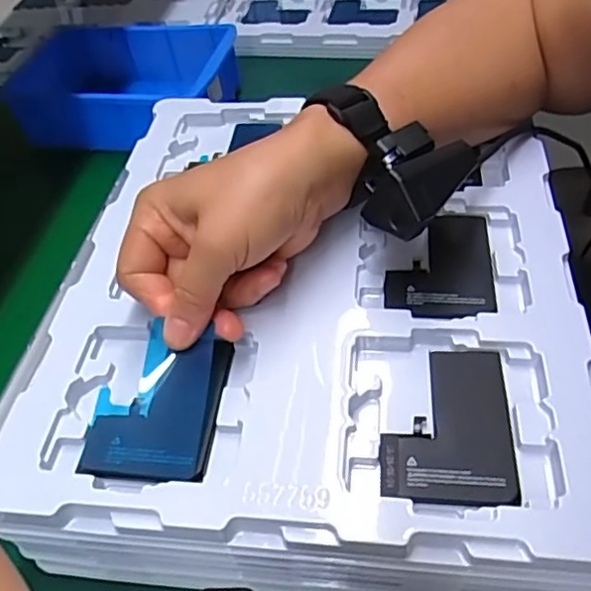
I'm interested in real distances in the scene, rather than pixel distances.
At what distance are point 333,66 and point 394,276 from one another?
0.388 metres

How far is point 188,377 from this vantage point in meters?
0.304

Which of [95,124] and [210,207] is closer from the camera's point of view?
[210,207]

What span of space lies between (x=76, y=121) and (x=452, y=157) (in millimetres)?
367

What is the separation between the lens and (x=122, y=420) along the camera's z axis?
0.986 ft

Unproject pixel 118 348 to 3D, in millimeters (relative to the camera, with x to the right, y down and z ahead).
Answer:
(-96, 29, 334)

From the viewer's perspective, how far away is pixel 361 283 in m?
0.338

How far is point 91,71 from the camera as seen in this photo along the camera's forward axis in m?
0.625

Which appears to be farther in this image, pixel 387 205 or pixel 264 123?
pixel 264 123

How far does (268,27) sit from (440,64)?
0.376 m

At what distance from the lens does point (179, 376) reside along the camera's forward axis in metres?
0.305

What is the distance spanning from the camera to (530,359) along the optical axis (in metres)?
0.297

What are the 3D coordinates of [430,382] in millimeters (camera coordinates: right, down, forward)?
(66, 42, 298)

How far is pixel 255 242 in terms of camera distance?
0.283 metres

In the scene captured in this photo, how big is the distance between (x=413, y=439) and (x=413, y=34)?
234 millimetres

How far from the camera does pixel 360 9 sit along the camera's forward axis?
2.229 feet

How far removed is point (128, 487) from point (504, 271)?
22.3cm

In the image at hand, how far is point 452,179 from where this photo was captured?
305 millimetres

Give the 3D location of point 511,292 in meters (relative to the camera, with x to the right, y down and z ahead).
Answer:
(0.118, -0.002, 0.331)

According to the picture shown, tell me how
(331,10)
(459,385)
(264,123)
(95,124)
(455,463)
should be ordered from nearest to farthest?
1. (455,463)
2. (459,385)
3. (264,123)
4. (95,124)
5. (331,10)

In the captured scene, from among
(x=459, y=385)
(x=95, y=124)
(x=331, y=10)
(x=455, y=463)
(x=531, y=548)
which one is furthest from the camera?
(x=331, y=10)

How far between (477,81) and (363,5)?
40.0cm
